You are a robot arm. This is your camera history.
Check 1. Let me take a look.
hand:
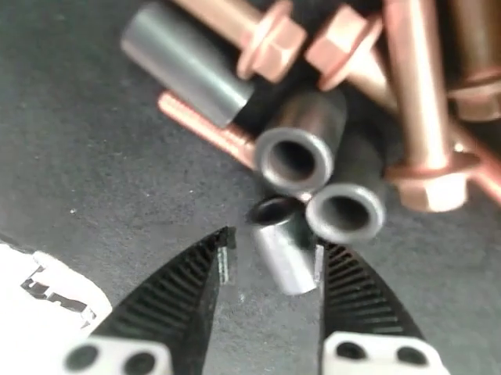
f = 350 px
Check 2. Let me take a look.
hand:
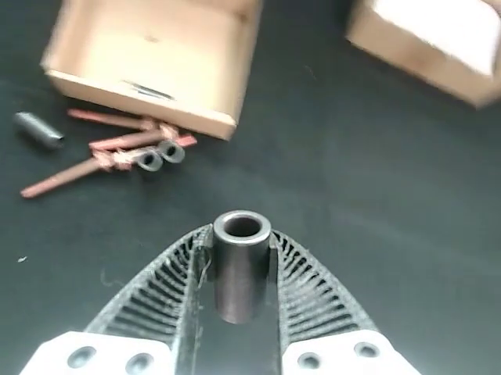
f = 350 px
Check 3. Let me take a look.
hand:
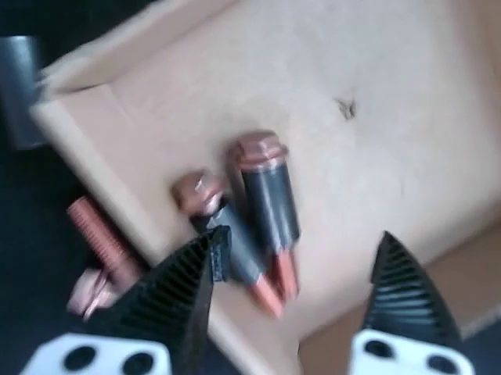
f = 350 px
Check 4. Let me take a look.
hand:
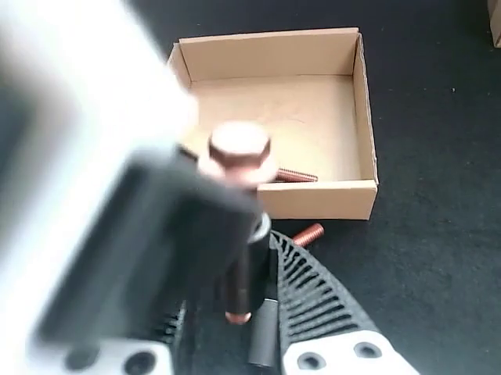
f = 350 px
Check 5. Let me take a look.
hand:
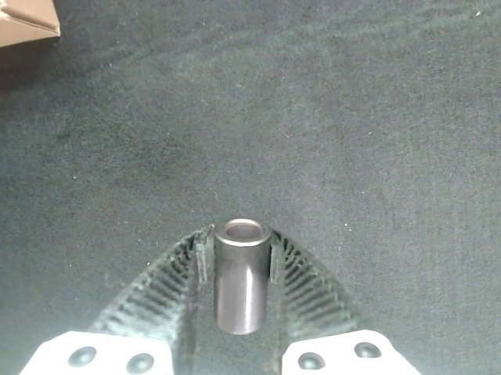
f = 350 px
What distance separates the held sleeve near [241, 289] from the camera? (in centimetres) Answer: 12.1
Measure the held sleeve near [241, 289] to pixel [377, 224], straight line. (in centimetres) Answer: 10.6
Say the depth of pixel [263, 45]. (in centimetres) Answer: 17.7
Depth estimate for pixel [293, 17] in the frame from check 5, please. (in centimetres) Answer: 17.4
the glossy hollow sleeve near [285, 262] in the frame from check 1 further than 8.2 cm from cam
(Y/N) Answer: Y
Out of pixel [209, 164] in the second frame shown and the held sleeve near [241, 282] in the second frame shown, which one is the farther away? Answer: pixel [209, 164] in the second frame shown
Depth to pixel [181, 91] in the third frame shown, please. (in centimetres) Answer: 14.6
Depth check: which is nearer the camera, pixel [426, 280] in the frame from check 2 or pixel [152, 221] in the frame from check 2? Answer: pixel [152, 221] in the frame from check 2
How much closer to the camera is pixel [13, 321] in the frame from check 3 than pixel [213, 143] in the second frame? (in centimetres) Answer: 19.5
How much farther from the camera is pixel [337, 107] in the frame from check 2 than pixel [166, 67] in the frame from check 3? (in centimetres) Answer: 26.6
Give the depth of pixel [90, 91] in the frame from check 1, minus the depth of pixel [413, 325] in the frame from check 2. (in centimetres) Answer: -22.4
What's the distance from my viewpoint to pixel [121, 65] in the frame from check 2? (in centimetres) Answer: 35.0
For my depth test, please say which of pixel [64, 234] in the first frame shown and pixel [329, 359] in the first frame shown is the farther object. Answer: pixel [64, 234] in the first frame shown
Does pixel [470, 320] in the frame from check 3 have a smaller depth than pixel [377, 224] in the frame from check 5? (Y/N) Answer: Y
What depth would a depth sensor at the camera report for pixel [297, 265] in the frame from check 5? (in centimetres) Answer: 10.9
